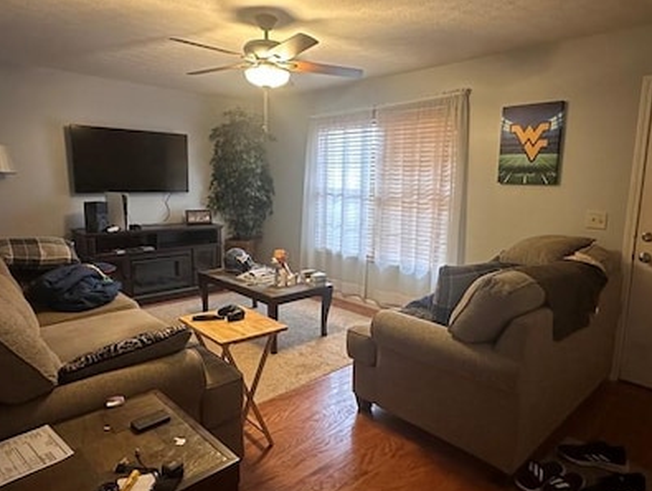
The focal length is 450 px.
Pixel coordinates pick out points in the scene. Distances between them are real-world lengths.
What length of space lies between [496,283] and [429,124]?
2.32 m

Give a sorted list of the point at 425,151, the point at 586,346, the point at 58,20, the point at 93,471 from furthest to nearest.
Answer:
1. the point at 425,151
2. the point at 58,20
3. the point at 586,346
4. the point at 93,471

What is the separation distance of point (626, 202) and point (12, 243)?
179 inches

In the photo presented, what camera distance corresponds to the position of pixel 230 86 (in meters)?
4.82

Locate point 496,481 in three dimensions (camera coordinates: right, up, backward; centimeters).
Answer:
(74, -102, -194)

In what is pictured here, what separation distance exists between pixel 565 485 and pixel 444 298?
2.99 ft

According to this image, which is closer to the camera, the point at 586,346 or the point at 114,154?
the point at 586,346

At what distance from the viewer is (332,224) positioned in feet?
16.0

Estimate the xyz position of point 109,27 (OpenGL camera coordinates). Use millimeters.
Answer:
(-1385, 1405, -2987)

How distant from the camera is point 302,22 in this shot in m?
2.80

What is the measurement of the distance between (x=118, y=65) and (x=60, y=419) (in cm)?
347

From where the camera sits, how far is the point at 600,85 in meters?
2.86

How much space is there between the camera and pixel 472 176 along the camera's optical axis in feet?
11.9

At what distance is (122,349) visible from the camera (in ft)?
5.37

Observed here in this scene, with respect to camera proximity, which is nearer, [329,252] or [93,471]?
[93,471]

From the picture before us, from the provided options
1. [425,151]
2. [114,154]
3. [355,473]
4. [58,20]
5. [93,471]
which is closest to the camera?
[93,471]

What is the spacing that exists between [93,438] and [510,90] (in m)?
3.32

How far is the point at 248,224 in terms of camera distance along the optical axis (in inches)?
208

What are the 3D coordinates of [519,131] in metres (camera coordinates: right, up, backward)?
(1.43, 0.84, -3.29)

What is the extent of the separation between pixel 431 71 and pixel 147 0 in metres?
2.27

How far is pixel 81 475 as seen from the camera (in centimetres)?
116

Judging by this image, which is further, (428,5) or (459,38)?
(459,38)

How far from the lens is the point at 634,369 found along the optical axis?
9.29ft
